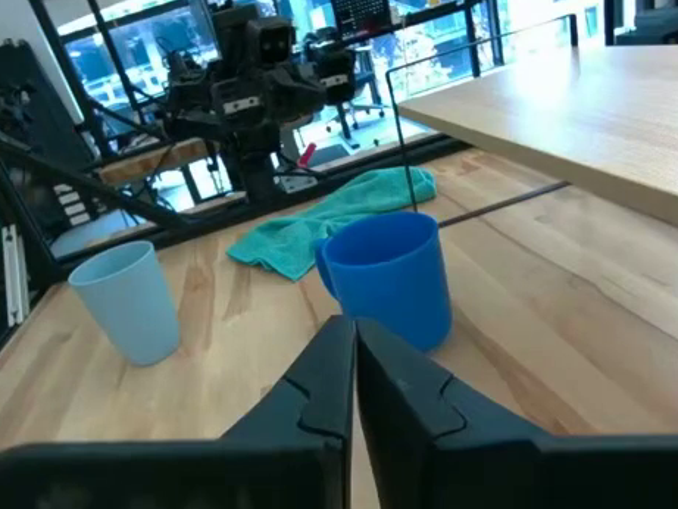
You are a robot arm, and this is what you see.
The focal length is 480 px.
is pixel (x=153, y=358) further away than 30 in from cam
no
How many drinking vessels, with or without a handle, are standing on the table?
Two
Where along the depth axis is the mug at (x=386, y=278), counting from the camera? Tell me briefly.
Looks like 12.7 in.
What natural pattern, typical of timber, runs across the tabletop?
Grain
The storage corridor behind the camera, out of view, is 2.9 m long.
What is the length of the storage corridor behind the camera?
2.9 m
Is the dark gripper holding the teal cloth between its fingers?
No, it isn't
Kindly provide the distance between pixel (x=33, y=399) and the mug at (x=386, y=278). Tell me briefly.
roughly 14.7 in
